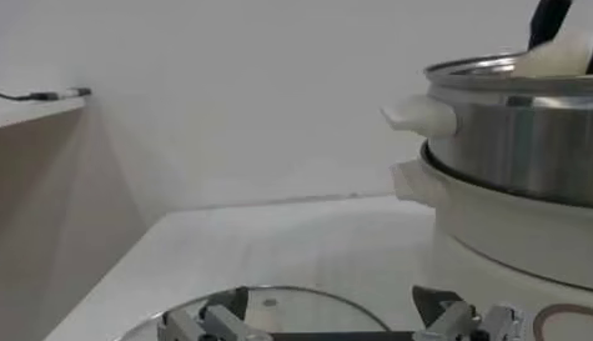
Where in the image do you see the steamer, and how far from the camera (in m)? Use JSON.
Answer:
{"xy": [568, 139], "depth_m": 0.227}

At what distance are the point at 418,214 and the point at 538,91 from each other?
0.38 metres

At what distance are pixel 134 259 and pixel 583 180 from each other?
1.745ft

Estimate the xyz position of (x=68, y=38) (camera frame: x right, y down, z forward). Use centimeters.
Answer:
(-35.4, -20.4, 65.9)

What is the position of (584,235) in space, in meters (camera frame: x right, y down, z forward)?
(0.169, 0.038, 0.233)

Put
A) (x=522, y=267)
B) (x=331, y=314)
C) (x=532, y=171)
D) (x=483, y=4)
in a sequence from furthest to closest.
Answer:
(x=483, y=4) > (x=331, y=314) > (x=522, y=267) > (x=532, y=171)

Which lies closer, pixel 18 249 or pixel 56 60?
pixel 56 60

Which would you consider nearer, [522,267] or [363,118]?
[522,267]

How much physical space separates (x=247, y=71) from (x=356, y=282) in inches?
14.73

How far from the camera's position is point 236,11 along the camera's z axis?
0.63 m

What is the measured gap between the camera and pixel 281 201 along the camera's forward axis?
0.71m

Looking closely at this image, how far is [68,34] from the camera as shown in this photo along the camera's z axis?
65.7 cm

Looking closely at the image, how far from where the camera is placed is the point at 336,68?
25.31 inches

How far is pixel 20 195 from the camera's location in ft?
2.43

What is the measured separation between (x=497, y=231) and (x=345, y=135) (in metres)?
0.41

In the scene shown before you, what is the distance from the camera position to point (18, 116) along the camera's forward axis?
0.53 m

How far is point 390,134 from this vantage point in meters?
0.67

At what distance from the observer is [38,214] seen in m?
0.75
